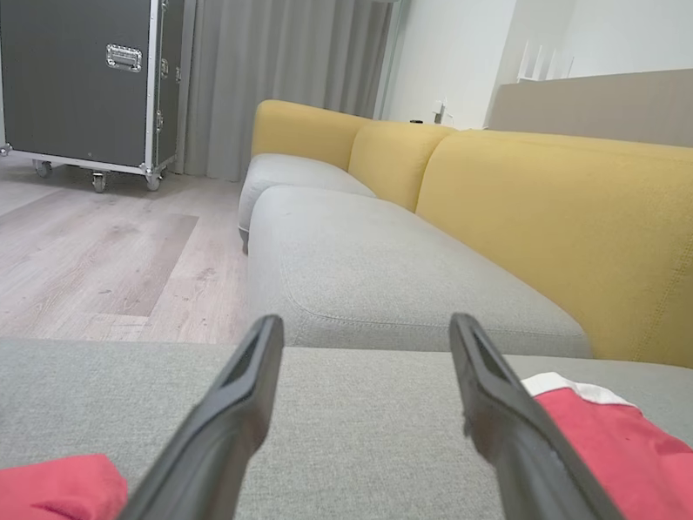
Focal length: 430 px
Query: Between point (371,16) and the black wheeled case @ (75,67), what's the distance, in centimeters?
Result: 218.6 centimeters
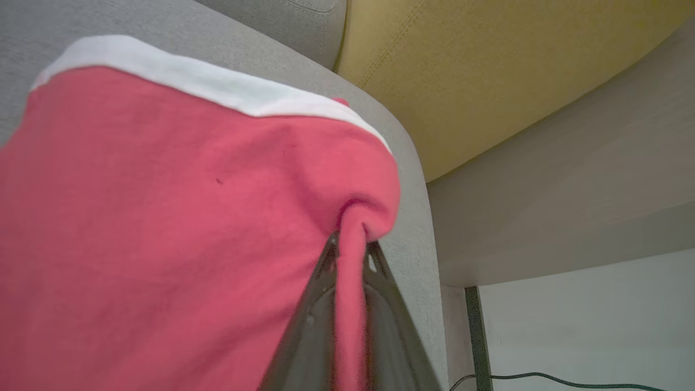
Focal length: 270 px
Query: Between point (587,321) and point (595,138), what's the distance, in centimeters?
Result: 39.6 centimeters
